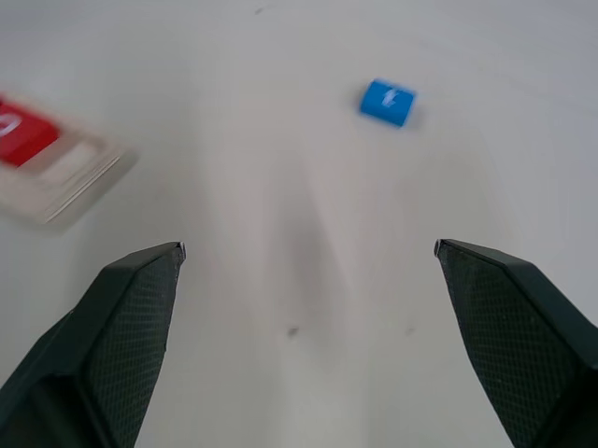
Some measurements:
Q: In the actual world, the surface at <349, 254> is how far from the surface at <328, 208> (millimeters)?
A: 30 mm
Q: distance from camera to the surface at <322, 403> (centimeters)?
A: 14.6 cm
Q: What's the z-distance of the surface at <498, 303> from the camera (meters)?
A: 0.074 m
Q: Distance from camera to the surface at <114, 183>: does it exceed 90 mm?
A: yes
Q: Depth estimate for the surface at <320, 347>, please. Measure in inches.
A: 6.3 in
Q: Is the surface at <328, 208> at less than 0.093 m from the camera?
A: no
